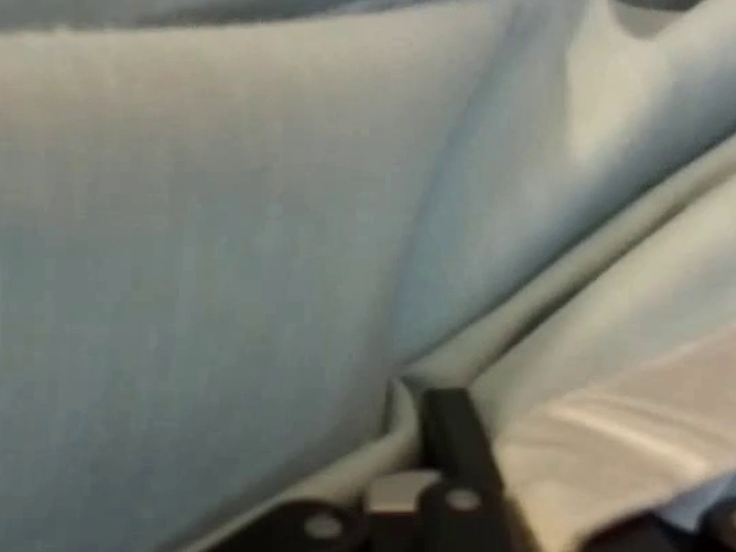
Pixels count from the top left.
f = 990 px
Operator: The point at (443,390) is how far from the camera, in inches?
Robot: 6 inches
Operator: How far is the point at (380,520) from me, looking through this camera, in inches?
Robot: 5 inches
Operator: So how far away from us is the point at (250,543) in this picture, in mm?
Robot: 114 millimetres
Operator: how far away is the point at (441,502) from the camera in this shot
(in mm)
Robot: 125 millimetres
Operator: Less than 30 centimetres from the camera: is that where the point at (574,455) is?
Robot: yes
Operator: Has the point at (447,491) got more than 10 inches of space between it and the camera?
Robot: no
